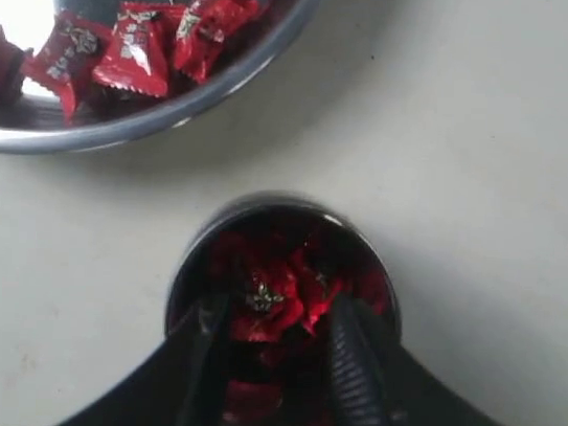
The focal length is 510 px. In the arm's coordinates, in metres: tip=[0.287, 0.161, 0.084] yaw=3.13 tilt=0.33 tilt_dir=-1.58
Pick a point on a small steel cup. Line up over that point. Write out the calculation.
Small steel cup: at (267, 207)
Spot straight below the gripper: (281, 285)
Error right in the image ≈ -0.004 m
Error up in the image ≈ 0.026 m
Image right, in the arm's axes = (cos(yaw), sin(yaw)) = (cos(3.13), sin(3.13)) = (-1.000, 0.012)
Image up, in the arm's axes = (-sin(yaw), cos(yaw)) = (-0.012, -1.000)
Move = error right × image right + error up × image up = -0.004 × (-1.000, 0.012) + 0.026 × (-0.012, -1.000) = (0.004, -0.026) m
New position = tip + move = (0.287, 0.161) + (0.004, -0.026) = (0.291, 0.135) m
Distance to move = √(0.004² + (-0.026)²) = 0.026 m
Lined up before moving (within 0.02 m)? 0.026 ≥ 0.02, so no
